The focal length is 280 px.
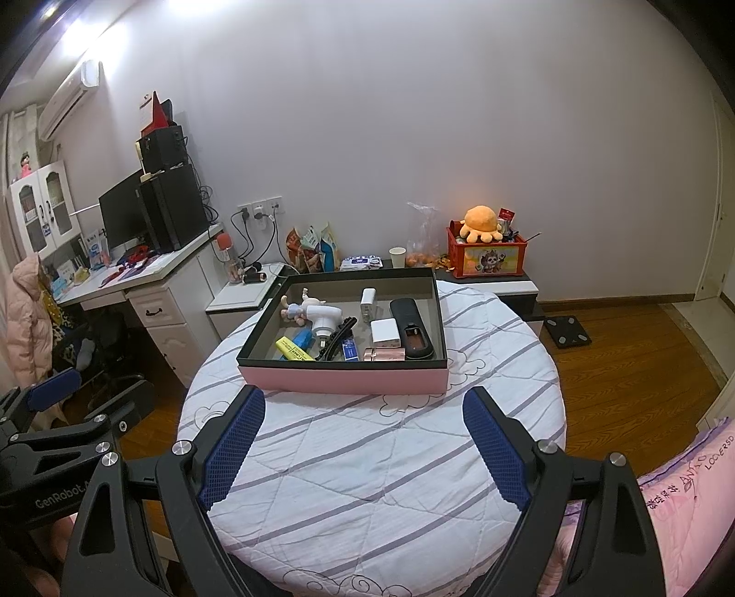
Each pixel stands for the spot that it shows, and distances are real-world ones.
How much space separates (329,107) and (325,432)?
4.087 ft

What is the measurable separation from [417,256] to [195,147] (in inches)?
50.42

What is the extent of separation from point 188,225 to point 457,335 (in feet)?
4.164

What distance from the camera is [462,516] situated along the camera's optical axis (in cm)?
21.0

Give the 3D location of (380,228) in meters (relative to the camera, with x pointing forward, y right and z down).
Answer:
(1.309, 0.087, -0.409)

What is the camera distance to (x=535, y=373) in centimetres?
33.7

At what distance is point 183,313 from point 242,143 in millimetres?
839

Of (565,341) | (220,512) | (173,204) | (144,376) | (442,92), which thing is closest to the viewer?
(220,512)

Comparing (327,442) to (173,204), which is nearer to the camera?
(327,442)

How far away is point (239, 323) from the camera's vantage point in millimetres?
1220

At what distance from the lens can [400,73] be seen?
873 millimetres

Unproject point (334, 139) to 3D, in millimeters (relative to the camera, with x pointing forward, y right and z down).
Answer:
(1081, -124, -774)

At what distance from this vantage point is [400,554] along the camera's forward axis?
189mm

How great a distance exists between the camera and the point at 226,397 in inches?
14.92

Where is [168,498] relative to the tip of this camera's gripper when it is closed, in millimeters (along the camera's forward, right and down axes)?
(-81, -51, 11)

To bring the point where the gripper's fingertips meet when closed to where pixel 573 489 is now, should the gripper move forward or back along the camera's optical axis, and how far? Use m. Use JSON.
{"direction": "back", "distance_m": 0.075}

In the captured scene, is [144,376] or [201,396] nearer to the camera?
[201,396]

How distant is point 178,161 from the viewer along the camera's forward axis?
98.3cm

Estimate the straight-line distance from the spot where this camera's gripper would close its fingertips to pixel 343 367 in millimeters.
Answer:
214

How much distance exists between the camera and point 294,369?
353 millimetres

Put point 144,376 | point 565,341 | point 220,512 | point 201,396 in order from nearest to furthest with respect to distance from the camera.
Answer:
point 220,512 → point 201,396 → point 565,341 → point 144,376

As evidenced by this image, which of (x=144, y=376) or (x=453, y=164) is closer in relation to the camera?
(x=453, y=164)

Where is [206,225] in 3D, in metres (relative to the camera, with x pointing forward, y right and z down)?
(1.240, -0.794, -0.454)

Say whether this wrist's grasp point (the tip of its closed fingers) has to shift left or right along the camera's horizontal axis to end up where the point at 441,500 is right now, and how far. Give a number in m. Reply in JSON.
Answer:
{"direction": "right", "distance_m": 0.077}

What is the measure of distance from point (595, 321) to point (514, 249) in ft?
3.061

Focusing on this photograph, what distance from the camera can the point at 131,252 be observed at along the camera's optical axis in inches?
49.34

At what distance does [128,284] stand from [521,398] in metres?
1.405
